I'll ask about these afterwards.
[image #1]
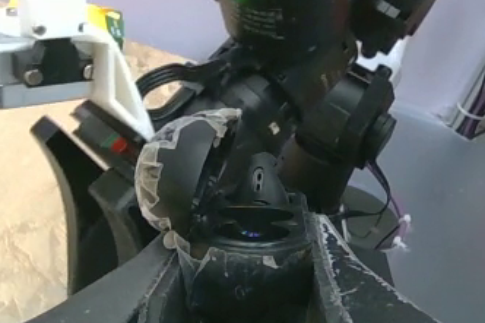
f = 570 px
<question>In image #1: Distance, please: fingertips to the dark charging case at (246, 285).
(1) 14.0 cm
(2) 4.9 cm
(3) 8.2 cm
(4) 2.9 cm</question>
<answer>(2)</answer>
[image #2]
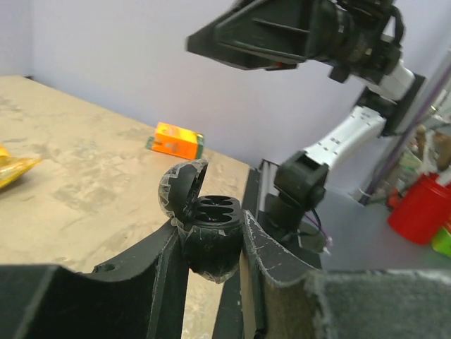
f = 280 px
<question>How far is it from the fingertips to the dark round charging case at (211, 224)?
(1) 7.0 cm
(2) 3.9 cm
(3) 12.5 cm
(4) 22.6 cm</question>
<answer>(2)</answer>
